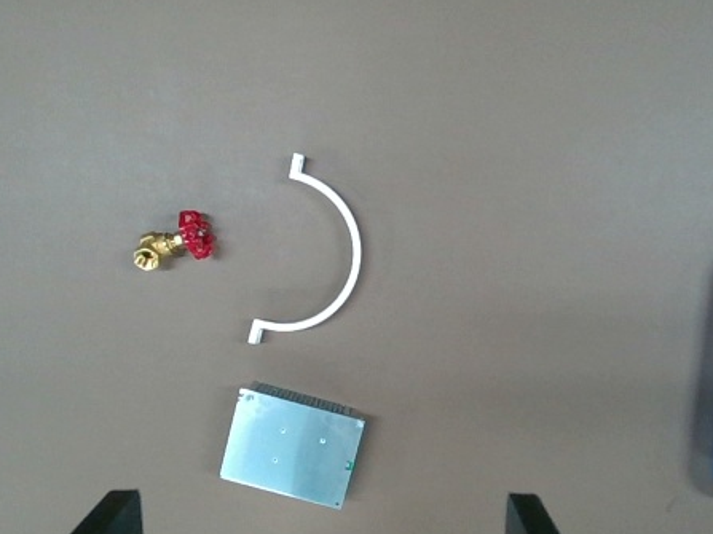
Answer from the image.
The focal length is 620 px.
For the grey box, the width is 130 mm.
From the lens, the white curved bracket is about 629 mm away.
The distance from the camera to the grey box is 629 mm.
